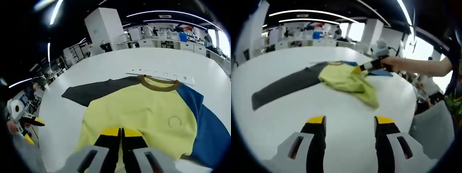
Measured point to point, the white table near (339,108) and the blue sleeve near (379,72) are 45.1 cm apart.
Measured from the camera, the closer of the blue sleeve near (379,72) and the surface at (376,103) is the surface at (376,103).
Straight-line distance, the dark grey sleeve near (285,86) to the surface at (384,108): 37.8 cm.
